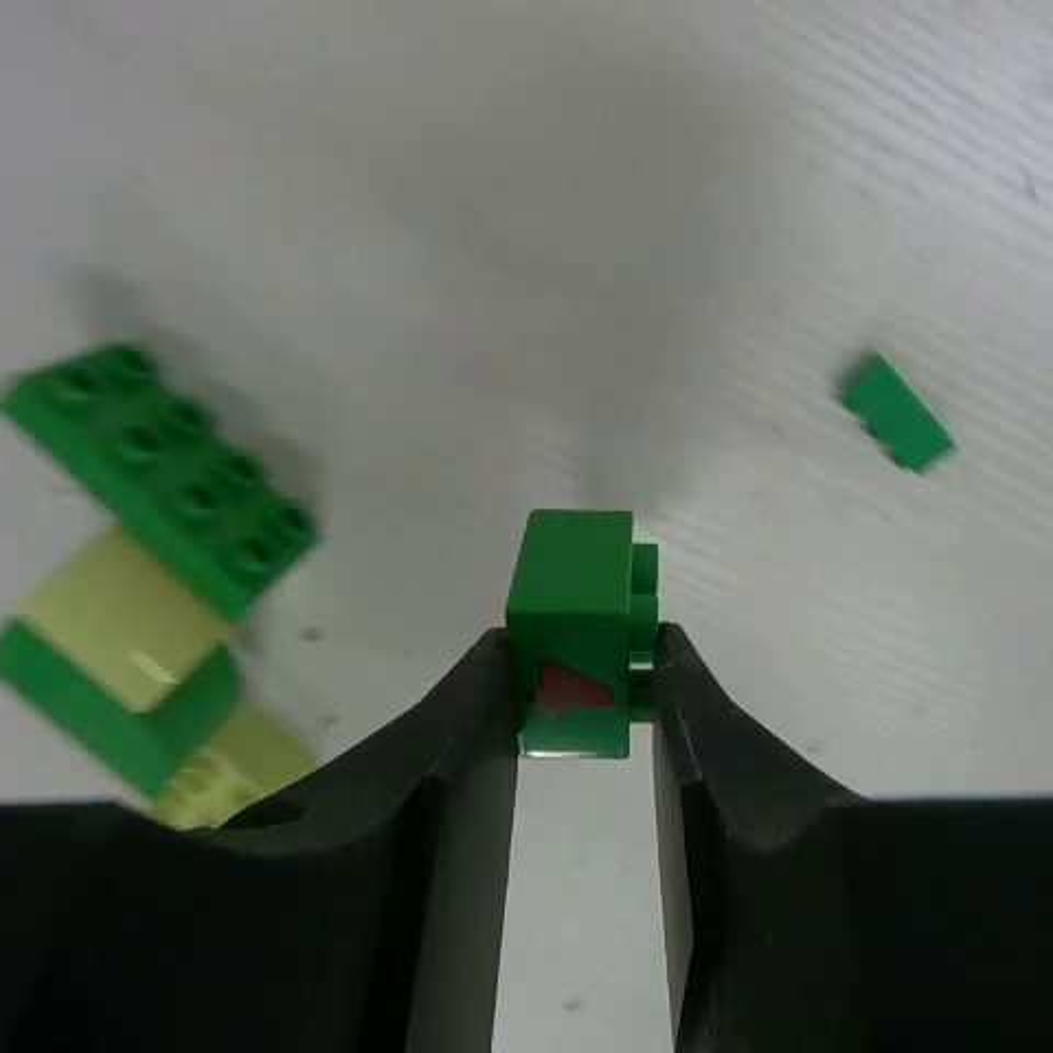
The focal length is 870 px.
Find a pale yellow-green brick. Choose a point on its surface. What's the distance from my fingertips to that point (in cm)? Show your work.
Where the fingertips would meet: pixel (588, 645), depth ≈ 14.9 cm
Pale yellow-green brick: pixel (115, 613), depth ≈ 17.3 cm
Forward = object depth − fingertip depth = 17.3 − 14.9 = 2.4 cm
Right of the fingertips ≈ -9.6 cm
Down from the fingertips ≈ -0.3 cm
Total distance = √(forward² + right² + down²) = √(2.4² + (-9.6)² + (-0.3)²) = 9.9 cm
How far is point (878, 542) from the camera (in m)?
0.19
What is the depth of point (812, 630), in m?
0.20
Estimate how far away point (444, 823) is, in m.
0.08
